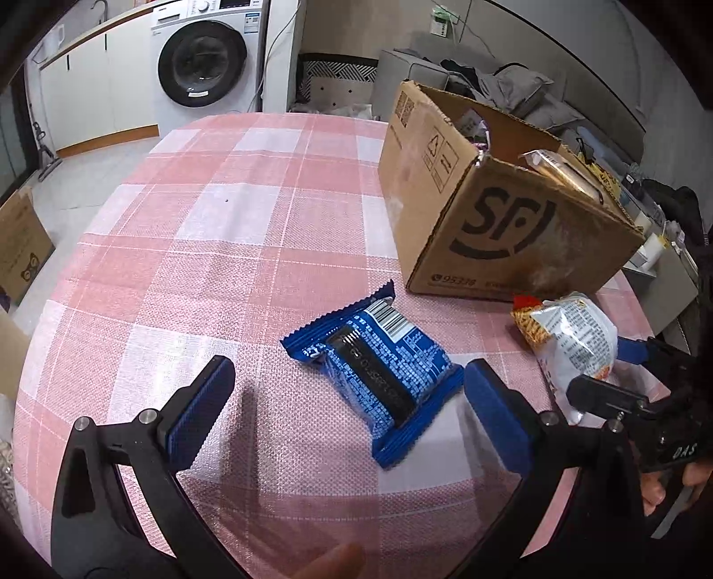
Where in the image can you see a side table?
[660,272]

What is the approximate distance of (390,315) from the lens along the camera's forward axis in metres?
0.137

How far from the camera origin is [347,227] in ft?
0.671

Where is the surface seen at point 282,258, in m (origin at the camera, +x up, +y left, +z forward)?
(0.015, 0.041, 0.173)

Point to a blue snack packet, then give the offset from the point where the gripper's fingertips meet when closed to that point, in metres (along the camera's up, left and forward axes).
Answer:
[379,374], offset (-0.007, -0.015, -0.012)

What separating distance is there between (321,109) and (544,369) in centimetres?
190.0

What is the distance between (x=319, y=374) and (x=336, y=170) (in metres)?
0.202

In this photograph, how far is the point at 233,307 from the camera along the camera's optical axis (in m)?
0.144

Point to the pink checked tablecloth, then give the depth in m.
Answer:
(250, 223), 0.190 m

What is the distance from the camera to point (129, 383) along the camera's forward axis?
10.1cm

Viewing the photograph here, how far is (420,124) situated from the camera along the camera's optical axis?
16.5 cm

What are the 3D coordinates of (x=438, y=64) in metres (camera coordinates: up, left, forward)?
(1.393, -0.591, 1.287)

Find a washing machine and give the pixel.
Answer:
[205,63]

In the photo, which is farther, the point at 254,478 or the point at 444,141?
the point at 444,141

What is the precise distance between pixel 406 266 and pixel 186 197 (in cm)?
18.7

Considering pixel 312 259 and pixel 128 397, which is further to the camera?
pixel 312 259

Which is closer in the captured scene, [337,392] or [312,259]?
[337,392]

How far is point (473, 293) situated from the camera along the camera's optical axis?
0.176 metres

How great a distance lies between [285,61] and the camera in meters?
1.020

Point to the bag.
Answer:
(575,339)

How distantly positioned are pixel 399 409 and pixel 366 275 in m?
0.089

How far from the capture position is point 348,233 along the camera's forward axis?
20.1cm
